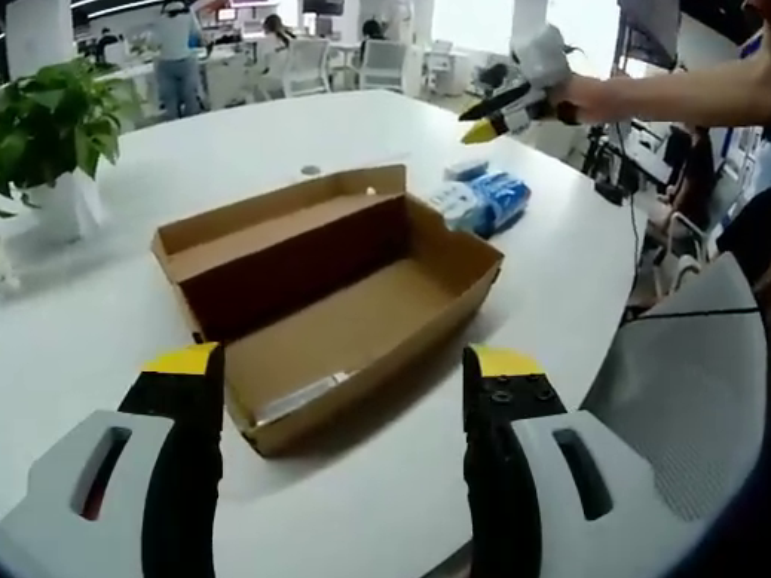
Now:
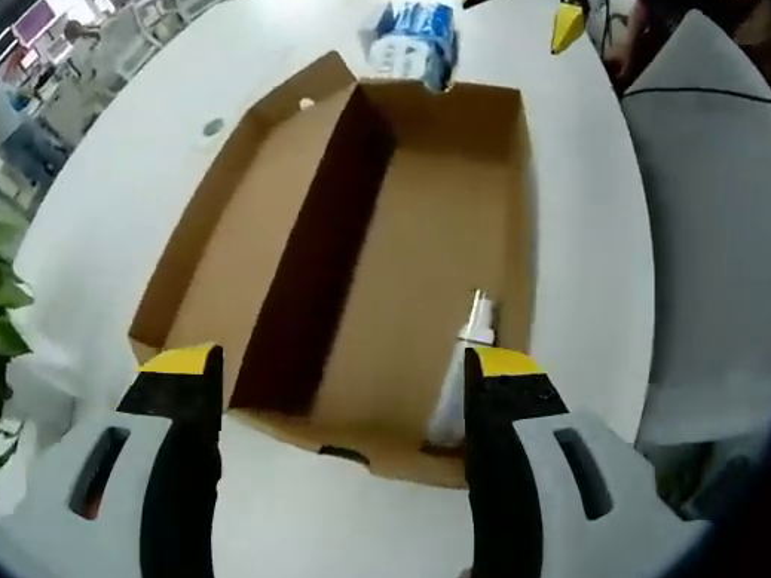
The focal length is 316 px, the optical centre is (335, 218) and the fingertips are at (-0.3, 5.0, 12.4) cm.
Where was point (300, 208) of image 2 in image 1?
[287, 238]
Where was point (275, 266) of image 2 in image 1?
[247, 253]
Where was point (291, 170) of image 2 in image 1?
[314, 218]
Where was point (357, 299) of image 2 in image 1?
[299, 318]
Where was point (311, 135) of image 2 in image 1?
[345, 207]
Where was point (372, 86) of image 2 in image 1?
[410, 202]
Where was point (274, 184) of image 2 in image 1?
[300, 222]
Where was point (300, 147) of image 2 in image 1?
[334, 210]
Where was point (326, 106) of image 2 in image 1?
[375, 198]
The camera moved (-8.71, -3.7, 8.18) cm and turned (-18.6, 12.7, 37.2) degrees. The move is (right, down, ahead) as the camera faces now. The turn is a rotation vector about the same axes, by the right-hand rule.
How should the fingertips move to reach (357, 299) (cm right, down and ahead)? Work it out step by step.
Match in image 1: (299, 318)
Lens distortion: small
Without the rotation = (299, 318) rotated by (18.6, -12.7, -37.2) degrees = (269, 243)
Shift in x = 269 - 357 = -88 px
Pixels from centre = 269 - 335 = -66 px
Depth = (focal length * move right - pixels from centre * move ahead) / shift = (316 * (-8.71) - (-66) * 8.18) / (-88) = (-2752.36 - (-539.88)) / (-88) = -2212.48 / (-88) = 25.1 cm
Right of the camera ~ 1.8 cm
Down from the camera ~ 6.6 cm
From the fingertips = (right, down, depth) - fingertips = (1.8, 6.6, 25.1) - (-0.3, 5.0, 12.4) = (2.1, 1.6, 12.7) cm
Between the fingers? no
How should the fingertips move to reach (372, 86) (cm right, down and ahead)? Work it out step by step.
Match in image 1: (410, 202)
Lens distortion: small
Without the rotation = (410, 202) rotated by (18.6, -12.7, -37.2) degrees = (286, 78)
Shift in x = 286 - 372 = -86 px
Pixels from centre = 286 - 335 = -49 px
Depth = (focal length * move right - pixels from centre * move ahead) / shift = (316 * (-8.71) - (-49) * 8.18) / (-86) = (-2752.36 - (-400.82)) / (-86) = -2351.54 / (-86) = 27.3 cm
Right of the camera ~ 3.4 cm
Down from the camera ~ -12.1 cm
From the fingertips = (right, down, depth) - fingertips = (3.4, -12.1, 27.3) - (-0.3, 5.0, 12.4) = (3.7, -17.1, 14.9) cm
Between the fingers? no
